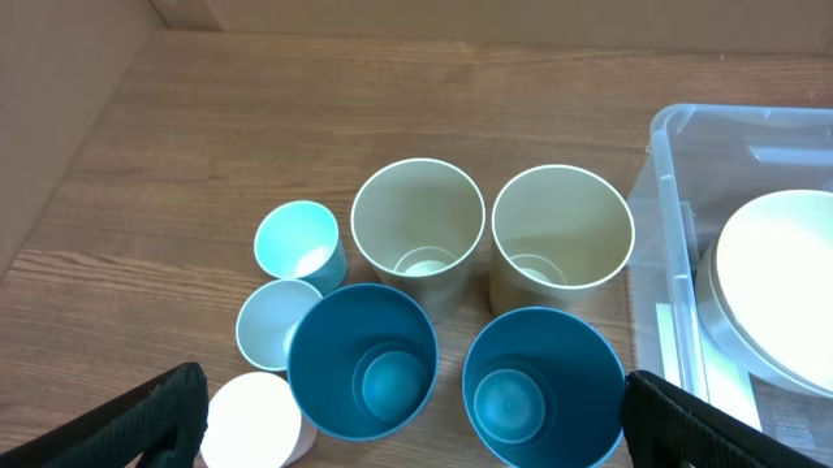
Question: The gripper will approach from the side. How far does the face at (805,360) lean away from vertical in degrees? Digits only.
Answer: 81

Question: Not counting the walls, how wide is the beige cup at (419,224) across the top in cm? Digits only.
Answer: 8.5

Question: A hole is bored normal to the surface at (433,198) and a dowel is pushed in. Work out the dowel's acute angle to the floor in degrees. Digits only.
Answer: 2

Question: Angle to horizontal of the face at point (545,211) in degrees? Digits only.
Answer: 90

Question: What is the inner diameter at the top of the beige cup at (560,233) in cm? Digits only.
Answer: 8.5

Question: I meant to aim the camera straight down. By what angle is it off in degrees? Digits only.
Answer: 26

